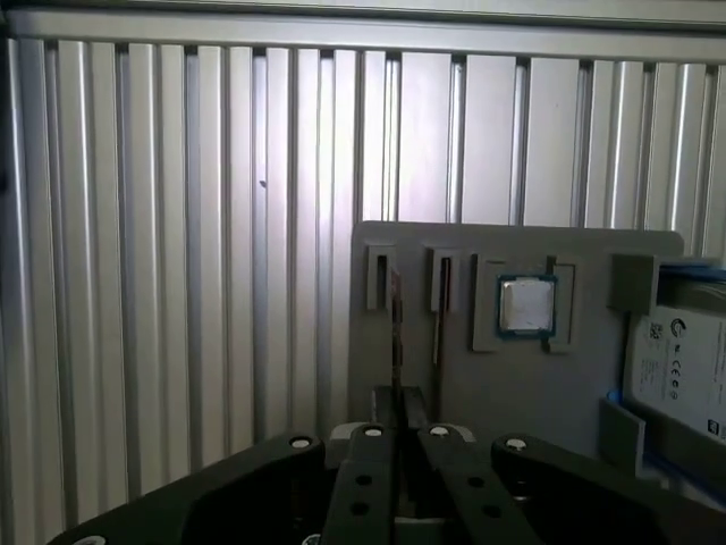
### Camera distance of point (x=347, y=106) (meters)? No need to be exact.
0.26 m

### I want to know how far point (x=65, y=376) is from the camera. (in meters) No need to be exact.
0.27 m

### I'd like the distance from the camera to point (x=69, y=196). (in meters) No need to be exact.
0.26 m

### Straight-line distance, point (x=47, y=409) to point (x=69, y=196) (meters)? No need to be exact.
0.13 m

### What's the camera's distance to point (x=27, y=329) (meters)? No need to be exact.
0.27 m

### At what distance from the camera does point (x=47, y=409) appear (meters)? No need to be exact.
0.27 m

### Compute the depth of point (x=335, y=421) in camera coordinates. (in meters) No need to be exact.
0.28 m

